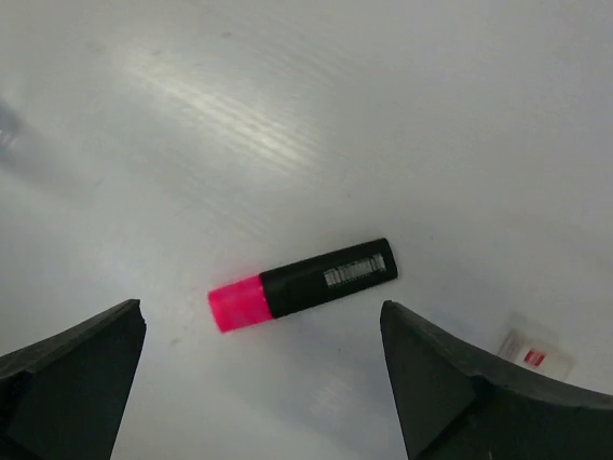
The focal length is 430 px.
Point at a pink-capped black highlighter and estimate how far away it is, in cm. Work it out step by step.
Pixel: (273, 294)
Endpoints: (213, 313), (393, 256)
Span in the image = sqrt((393 - 213)^2 + (313 - 256)^2) = 189 px
Actual span: about 10.4 cm
Depth = focal length * actual span / span in the image = 430 * 10.4 / 189 = 23.7 cm
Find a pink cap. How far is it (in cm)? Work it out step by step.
Pixel: (237, 305)
Endpoints: (213, 314), (265, 297)
Span in the image = sqrt((265 - 213)^2 + (314 - 297)^2) = 55 px
Actual span: about 3.1 cm
Depth = focal length * actual span / span in the image = 430 * 3.1 / 55 = 24.2 cm
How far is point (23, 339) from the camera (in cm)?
27.1
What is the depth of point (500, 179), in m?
0.225
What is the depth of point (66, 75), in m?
0.242
